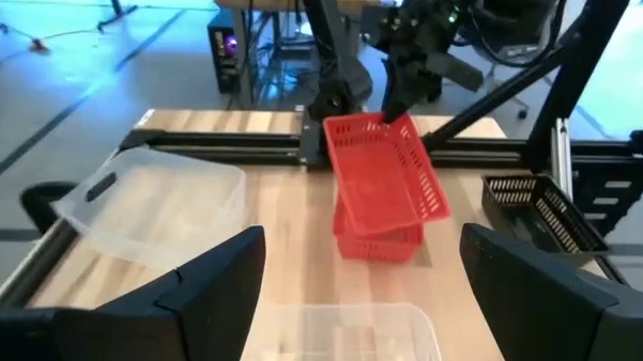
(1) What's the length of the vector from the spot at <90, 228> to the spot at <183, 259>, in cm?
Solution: 14.7 cm
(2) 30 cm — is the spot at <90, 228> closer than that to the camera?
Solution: no
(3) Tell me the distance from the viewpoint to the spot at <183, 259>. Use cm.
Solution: 45.8 cm
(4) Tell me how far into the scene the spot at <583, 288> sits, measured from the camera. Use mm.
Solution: 63 mm
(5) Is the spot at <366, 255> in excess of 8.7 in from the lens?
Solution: yes
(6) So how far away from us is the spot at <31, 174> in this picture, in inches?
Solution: 72.3 in
